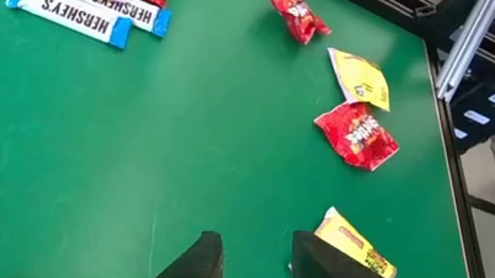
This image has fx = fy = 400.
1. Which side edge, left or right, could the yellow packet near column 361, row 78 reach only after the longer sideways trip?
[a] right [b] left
[b]
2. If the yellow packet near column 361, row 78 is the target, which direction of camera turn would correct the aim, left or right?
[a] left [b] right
[b]
